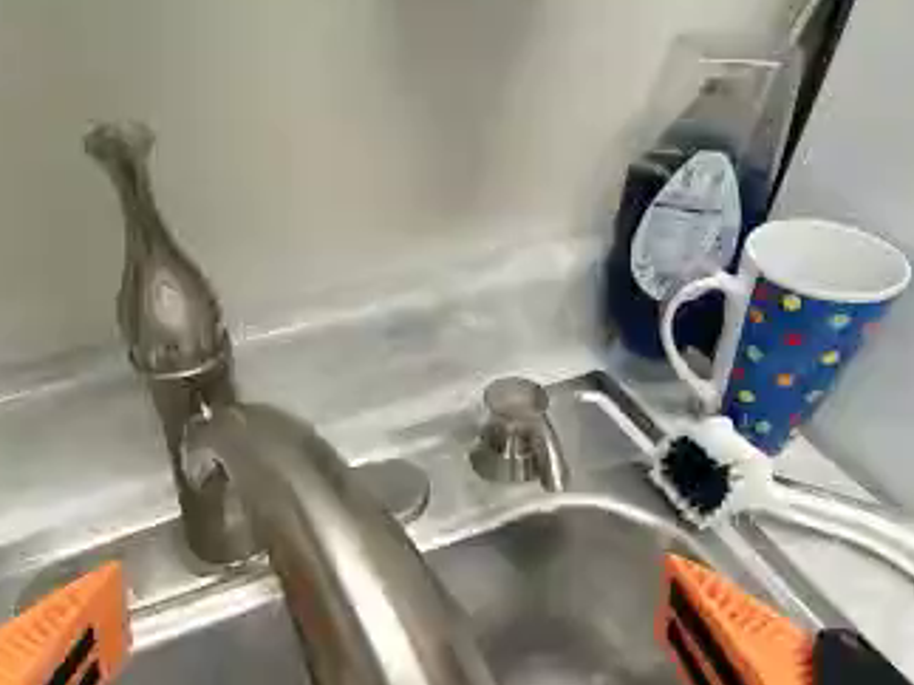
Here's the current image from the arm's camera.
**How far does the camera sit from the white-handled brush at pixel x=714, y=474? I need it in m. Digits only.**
0.413

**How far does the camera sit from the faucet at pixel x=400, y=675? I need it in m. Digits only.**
0.179

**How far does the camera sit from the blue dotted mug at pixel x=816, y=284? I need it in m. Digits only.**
0.402

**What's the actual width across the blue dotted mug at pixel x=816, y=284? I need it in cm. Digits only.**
8.5

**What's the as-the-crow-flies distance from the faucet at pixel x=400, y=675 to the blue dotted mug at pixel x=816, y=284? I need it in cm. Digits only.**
36.8

